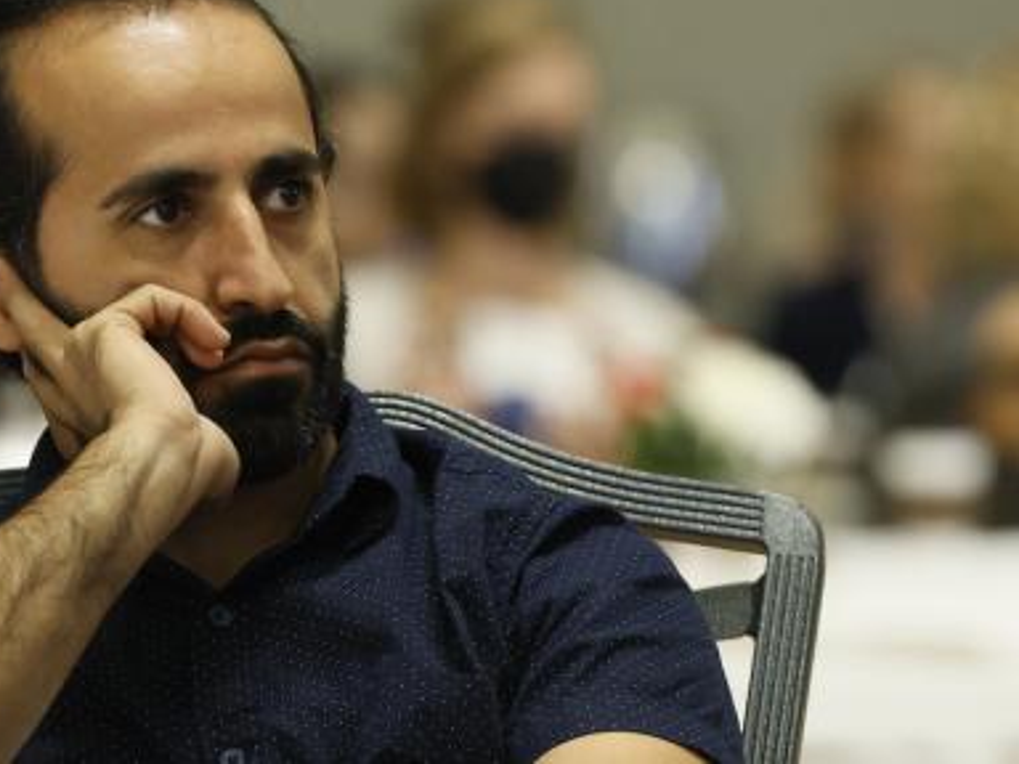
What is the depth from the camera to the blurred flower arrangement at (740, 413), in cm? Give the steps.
Edges: (687, 340), (812, 467)
Physical size parallel to the image plane ≈ 22.7 cm
Size in pixels = √((812 - 687)² + (467 - 340)²) = 178 px
Focal length ≈ 5560 px
Distance = focal length × physical size / size in pixels = 5560 × 22.7 / 178 = 709.1 cm
